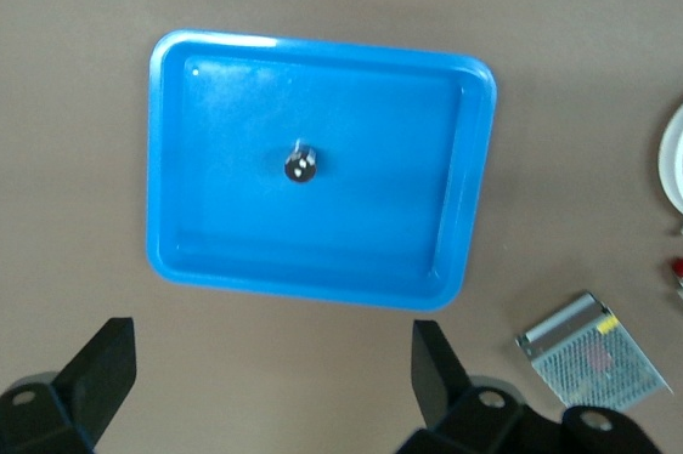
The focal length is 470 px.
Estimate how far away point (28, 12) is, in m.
0.474
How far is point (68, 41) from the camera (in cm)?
47.9
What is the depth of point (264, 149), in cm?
49.5
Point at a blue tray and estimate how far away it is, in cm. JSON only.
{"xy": [391, 120], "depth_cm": 48.3}
